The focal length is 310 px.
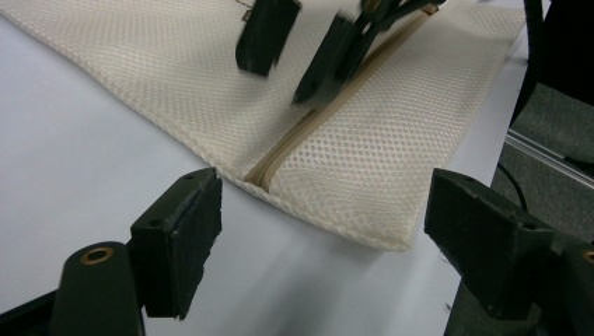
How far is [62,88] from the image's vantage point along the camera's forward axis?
18.7cm

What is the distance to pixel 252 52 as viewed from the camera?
148 millimetres

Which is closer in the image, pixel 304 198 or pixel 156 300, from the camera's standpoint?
pixel 156 300

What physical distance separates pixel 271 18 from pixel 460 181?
11.0 cm

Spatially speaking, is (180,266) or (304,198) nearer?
(180,266)

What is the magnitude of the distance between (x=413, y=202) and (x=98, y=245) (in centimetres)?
15.4

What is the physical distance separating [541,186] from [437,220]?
126.2 centimetres

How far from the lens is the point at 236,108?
19.6cm

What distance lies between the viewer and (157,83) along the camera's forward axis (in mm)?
199

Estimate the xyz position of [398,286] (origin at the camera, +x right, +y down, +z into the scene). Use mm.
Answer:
(49, 57, 146)

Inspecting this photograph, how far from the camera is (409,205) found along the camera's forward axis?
17.2cm

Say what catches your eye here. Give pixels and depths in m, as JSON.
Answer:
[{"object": "zipper", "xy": [308, 132], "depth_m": 0.189}]

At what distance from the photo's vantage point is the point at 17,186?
0.489ft

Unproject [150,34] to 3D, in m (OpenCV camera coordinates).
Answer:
(-0.109, -0.100, 0.226)

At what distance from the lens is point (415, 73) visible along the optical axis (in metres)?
0.239

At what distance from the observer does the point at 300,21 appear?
0.256 m

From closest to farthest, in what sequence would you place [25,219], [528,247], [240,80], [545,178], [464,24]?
[528,247] < [25,219] < [240,80] < [464,24] < [545,178]

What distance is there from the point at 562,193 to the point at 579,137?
1.099 feet
